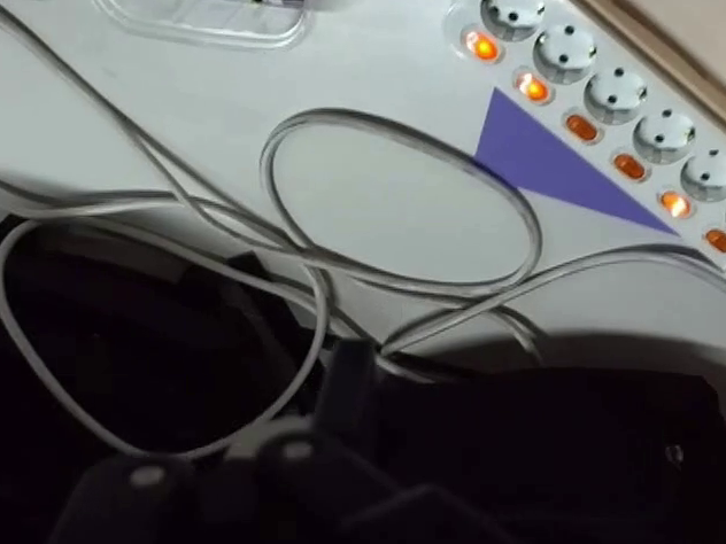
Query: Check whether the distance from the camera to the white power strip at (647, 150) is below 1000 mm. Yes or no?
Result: yes
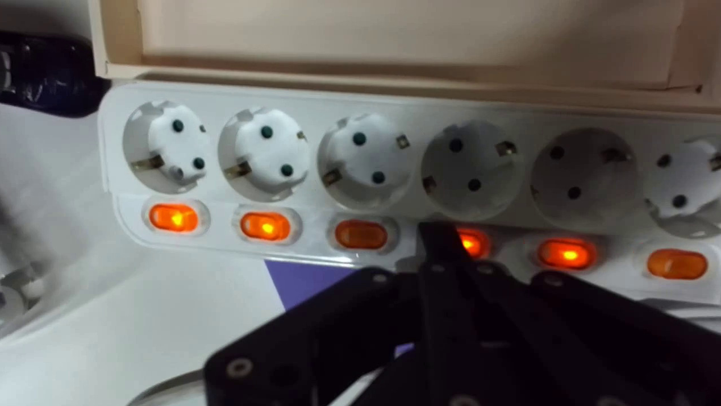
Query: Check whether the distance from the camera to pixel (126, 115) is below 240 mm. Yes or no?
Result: yes
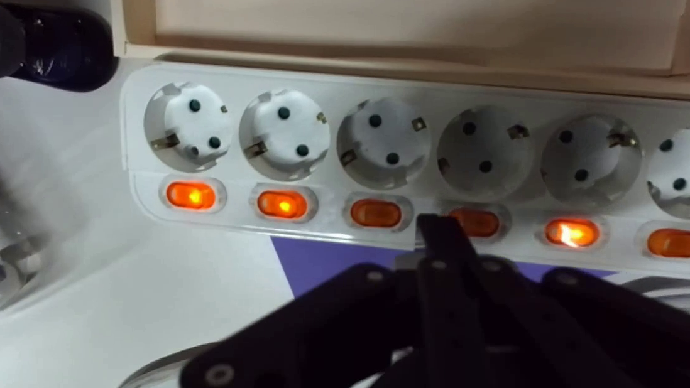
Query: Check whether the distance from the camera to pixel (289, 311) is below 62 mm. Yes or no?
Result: no
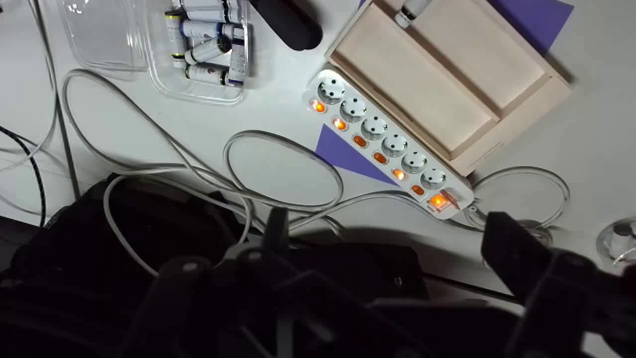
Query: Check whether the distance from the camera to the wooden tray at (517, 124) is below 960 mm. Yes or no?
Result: yes
